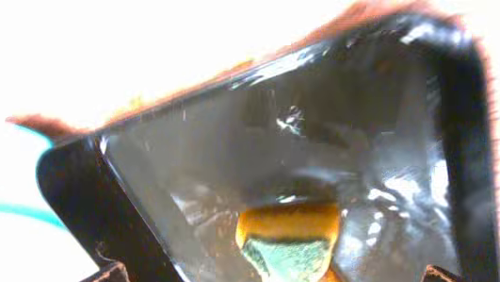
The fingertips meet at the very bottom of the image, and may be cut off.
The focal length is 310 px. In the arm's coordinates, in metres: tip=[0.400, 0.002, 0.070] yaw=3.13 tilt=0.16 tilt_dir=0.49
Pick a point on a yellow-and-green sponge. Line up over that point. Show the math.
Yellow-and-green sponge: at (295, 246)
Spot straight below the gripper: (293, 169)
Offset right in the picture ≈ 0.004 m
Offset up in the picture ≈ -0.028 m
Picture right, in the arm's axes = (cos(yaw), sin(yaw)) = (cos(3.13), sin(3.13)) = (-1.000, 0.012)
Picture up, in the arm's axes = (-sin(yaw), cos(yaw)) = (-0.012, -1.000)
Move = offset right * picture right + offset up * picture up = 0.004 * (-1.000, 0.012) + (-0.028) * (-0.012, -1.000) = (-0.004, 0.028) m
Goal = tip + move = (0.400, 0.002) + (-0.004, 0.028) = (0.396, 0.030) m
Length of the move = sqrt((-0.004)^2 + 0.028^2) = 0.028 m
Lined up already (within 0.02 m)? 0.028 >= 0.02, so no
